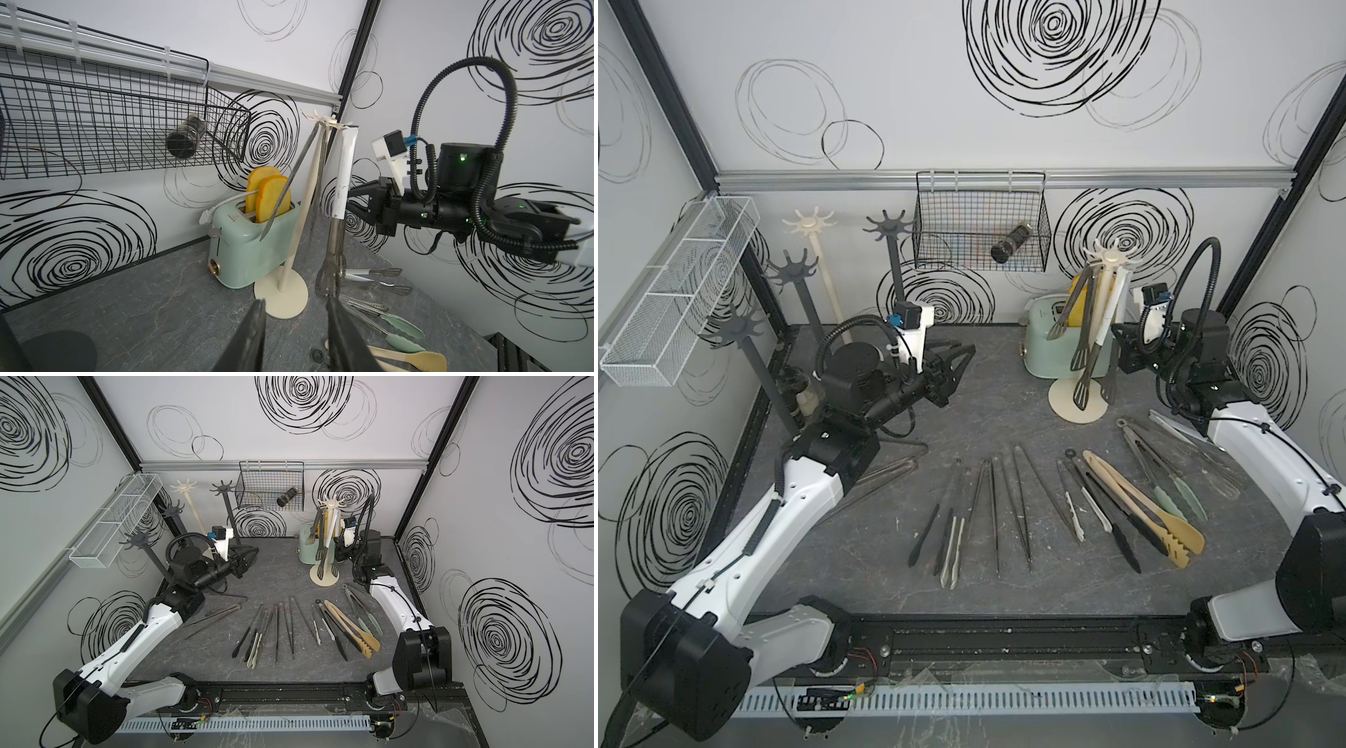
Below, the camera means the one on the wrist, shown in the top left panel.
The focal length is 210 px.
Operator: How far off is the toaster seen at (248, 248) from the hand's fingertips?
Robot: 36.4 cm.
